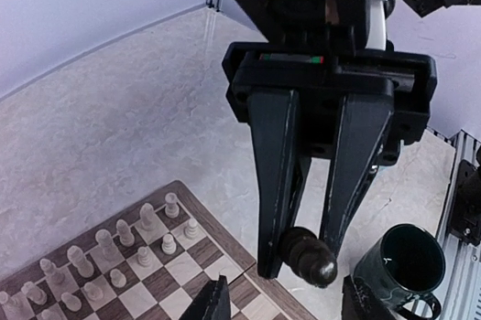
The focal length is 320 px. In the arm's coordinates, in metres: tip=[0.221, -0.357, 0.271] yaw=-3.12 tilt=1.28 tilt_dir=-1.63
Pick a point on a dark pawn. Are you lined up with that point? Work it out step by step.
Dark pawn: at (310, 258)
Going straight down, the gripper lands: below the image
Gap right in the image ≈ 0.005 m
Gap up in the image ≈ 0.008 m
Image right, in the arm's axes = (cos(yaw), sin(yaw)) = (cos(-3.12), sin(-3.12)) = (-1.000, -0.022)
Image up, in the arm's axes = (-sin(yaw), cos(yaw)) = (0.022, -1.000)
Move = gap right × image right + gap up × image up = 0.005 × (-1.000, -0.022) + 0.008 × (0.022, -1.000) = (-0.005, -0.008) m
New position = tip + move = (0.221, -0.357) + (-0.005, -0.008) = (0.216, -0.365) m
Distance to move = √((-0.005)² + (-0.008)²) = 0.009 m
Lined up (within 0.02 m)? 0.009 < 0.02, so yes
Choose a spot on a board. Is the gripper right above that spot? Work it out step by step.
Board: at (135, 315)
Going straight down, the gripper lands: below the image
Gap right in the image ≈ -0.091 m
Gap up in the image ≈ 0.034 m
Image right, in the arm's axes = (cos(yaw), sin(yaw)) = (cos(-3.12), sin(-3.12)) = (-1.000, -0.022)
Image up, in the arm's axes = (-sin(yaw), cos(yaw)) = (0.022, -1.000)
Move = gap right × image right + gap up × image up = -0.091 × (-1.000, -0.022) + 0.034 × (0.022, -1.000) = (0.092, -0.032) m
New position = tip + move = (0.221, -0.357) + (0.092, -0.032) = (0.313, -0.389) m
Distance to move = √(0.092² + (-0.032)²) = 0.097 m
Lined up (within 0.02 m)? 0.097 ≥ 0.02, so no
